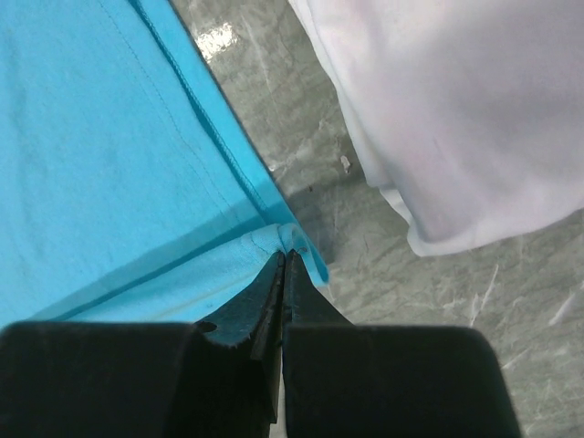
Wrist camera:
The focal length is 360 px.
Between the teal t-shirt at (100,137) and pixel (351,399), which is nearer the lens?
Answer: pixel (351,399)
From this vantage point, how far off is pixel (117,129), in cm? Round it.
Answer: 17 centimetres
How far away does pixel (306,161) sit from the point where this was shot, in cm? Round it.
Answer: 17 centimetres
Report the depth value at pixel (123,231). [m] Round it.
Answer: 0.20 metres
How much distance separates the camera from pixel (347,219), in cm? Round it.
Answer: 18 centimetres
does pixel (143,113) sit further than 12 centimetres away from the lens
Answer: yes
